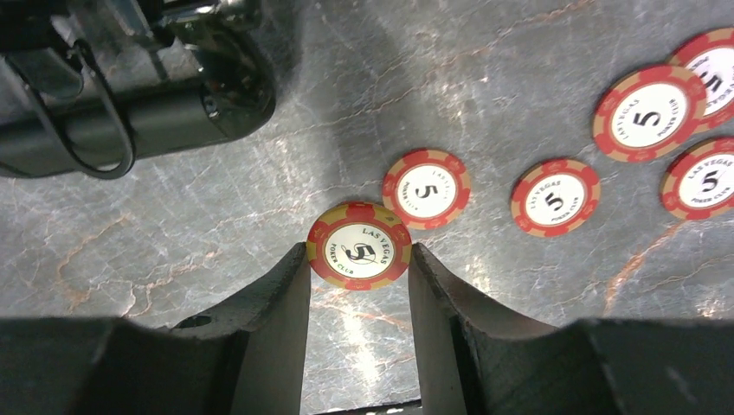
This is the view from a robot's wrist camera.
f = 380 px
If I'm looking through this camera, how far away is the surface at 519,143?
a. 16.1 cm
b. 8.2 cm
a
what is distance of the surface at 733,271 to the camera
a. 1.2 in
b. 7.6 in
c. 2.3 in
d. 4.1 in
b
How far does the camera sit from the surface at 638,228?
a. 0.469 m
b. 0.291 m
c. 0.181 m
c
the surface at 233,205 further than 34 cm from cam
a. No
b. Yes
a
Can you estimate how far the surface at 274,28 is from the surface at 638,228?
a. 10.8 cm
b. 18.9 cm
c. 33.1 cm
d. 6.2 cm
b
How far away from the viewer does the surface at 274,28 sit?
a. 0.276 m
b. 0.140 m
b
